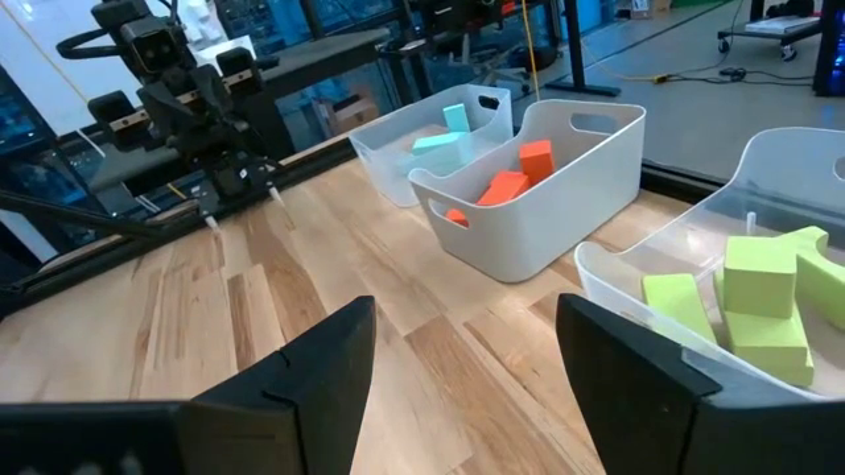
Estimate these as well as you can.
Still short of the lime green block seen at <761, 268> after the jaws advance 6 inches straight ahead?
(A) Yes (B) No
(B) No
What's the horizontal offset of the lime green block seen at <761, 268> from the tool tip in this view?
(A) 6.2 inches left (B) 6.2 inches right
(B) 6.2 inches right
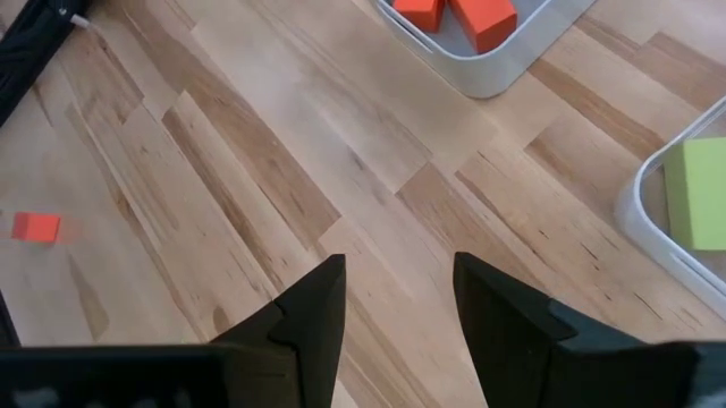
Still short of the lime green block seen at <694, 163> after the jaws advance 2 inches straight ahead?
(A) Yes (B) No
(A) Yes
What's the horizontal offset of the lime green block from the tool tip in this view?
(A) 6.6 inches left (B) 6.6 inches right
(B) 6.6 inches right
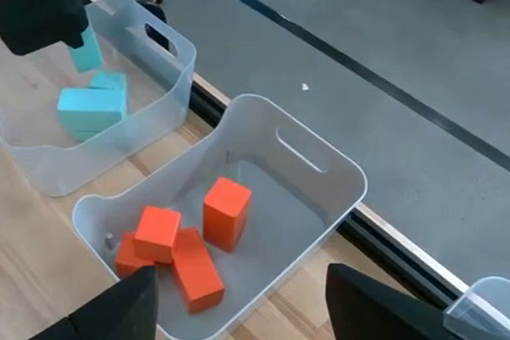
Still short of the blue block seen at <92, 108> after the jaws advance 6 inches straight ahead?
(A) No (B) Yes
(B) Yes
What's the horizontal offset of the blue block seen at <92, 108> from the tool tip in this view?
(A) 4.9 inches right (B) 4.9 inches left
(B) 4.9 inches left
